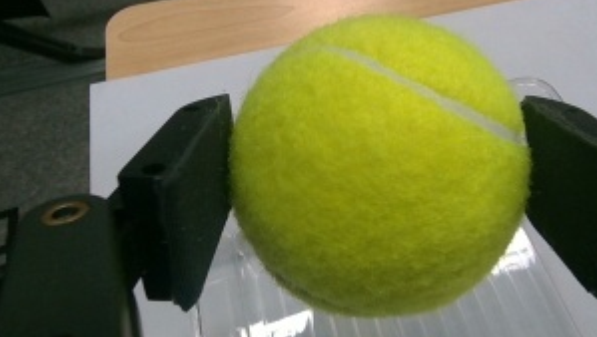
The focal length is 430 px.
When you look at this picture and think about how far things are from the camera, which would you say is nearer, the spot at (0, 80) or the spot at (582, 64)? Answer in a sentence.
Answer:
The spot at (582, 64) is nearer the lens.
From the viewpoint of this shot, is the spot at (18, 114) under 30 inches away?
Answer:
No
For the spot at (512, 324) and the spot at (46, 94), which is farther from the camera? Tell me briefly.
Answer:
Looks like the spot at (46, 94).
